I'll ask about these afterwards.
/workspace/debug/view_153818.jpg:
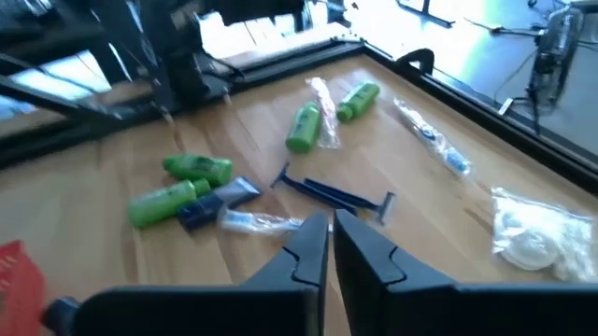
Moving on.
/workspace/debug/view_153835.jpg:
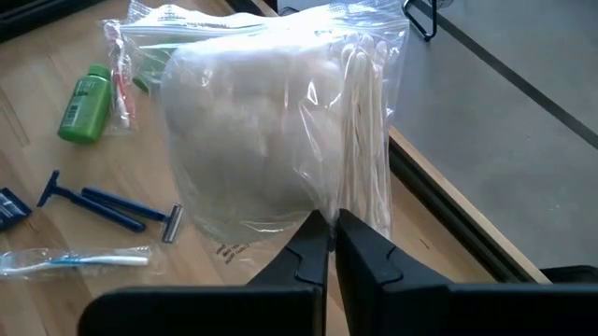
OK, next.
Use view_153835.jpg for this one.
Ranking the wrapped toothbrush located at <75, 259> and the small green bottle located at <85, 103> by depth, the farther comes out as the small green bottle.
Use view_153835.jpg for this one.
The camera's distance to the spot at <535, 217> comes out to 122.8 centimetres.
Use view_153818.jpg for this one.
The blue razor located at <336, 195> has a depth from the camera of 36.9 centimetres.
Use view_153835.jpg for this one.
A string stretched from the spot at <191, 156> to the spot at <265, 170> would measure 2.6 centimetres.
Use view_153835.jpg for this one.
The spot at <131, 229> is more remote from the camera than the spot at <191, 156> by 20.1 centimetres.
